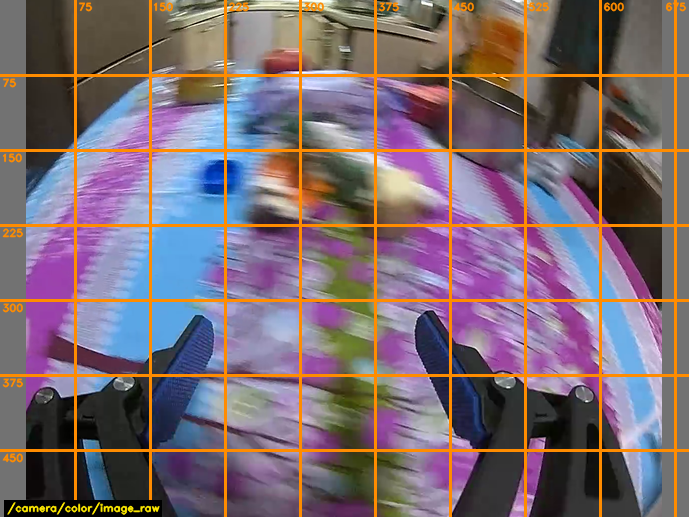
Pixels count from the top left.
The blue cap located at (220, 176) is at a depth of ten inches.
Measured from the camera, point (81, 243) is seven inches away.
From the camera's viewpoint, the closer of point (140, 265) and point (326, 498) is point (326, 498).
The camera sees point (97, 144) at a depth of eleven inches.
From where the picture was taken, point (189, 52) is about forty-five inches away.
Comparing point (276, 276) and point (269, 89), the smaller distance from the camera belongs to point (276, 276).
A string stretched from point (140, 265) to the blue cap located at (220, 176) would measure four inches.
